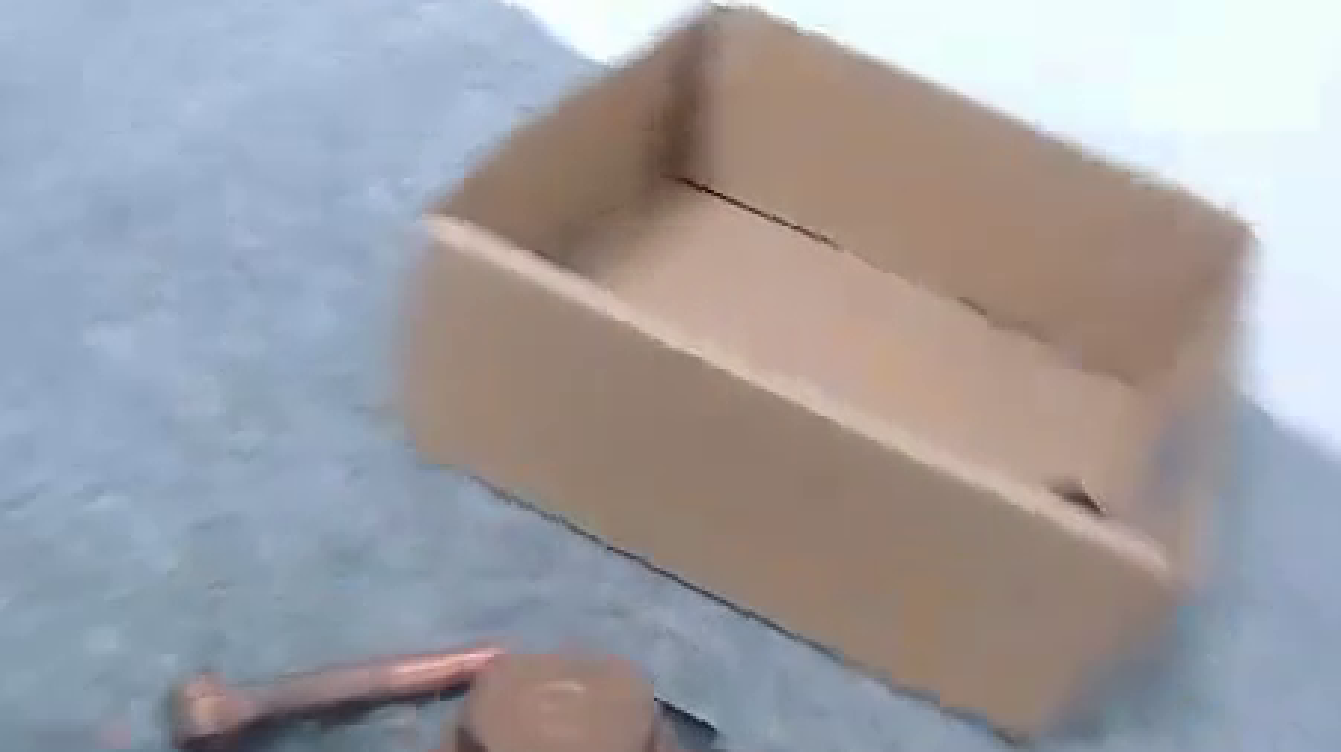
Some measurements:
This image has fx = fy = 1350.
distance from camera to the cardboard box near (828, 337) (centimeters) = 43.1
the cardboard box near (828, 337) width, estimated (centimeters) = 19.0
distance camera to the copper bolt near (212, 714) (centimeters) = 26.7
